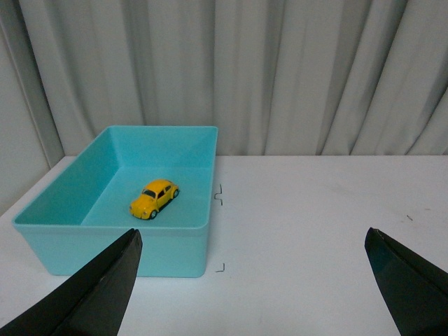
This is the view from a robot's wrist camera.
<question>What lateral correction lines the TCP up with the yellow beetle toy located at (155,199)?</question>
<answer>12.3 cm left</answer>
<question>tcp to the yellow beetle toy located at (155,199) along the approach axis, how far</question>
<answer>30.5 cm</answer>
